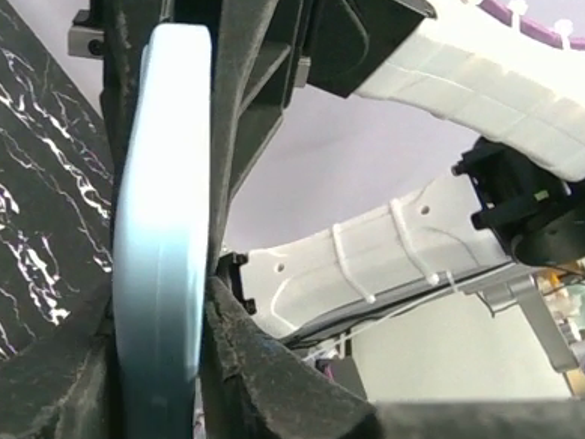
Query: Find the depth of the spot at pixel column 56, row 187. Answer in inches. A rough figure will do. Number only.
Result: 24
Query: Tell me if the spot at pixel column 521, row 33 is nearer to the camera than 30 inches. Return a boolean.
Result: true
Query: Along the viewing direction, how far away is the spot at pixel column 211, row 364, in inches? A rough figure will do. Number only.
Result: 4
Query: Say whether the spot at pixel column 561, row 108 sits closer to the lens than the spot at pixel column 373, row 113 does. Return a boolean.
Result: true
Query: I'm trying to figure out if the spot at pixel column 297, row 80 or the spot at pixel column 409, row 154 is closer to the camera. Which?
Result: spot at pixel column 297, row 80
Query: Measure the spot at pixel column 561, row 108 to the spot at pixel column 211, row 364, straight line. Answer in inches. A rough figure will do. Number only.
Result: 13
Query: How far is the spot at pixel column 409, row 154 away from the spot at pixel column 373, row 113, in inches? A rough figure will do. Number only.
Result: 3
